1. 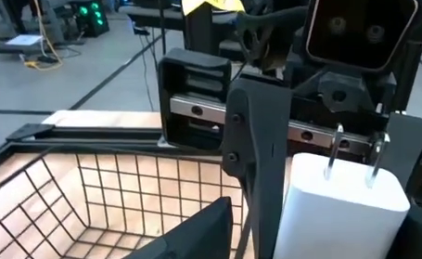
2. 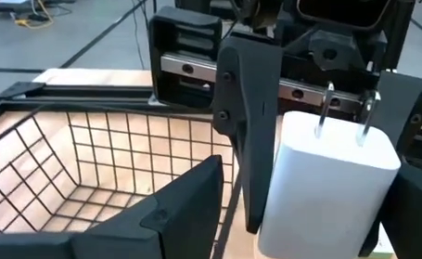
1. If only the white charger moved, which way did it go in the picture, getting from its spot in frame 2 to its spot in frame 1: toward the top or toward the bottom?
toward the bottom
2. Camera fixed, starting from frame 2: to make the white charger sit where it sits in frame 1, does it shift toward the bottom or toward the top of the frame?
toward the bottom
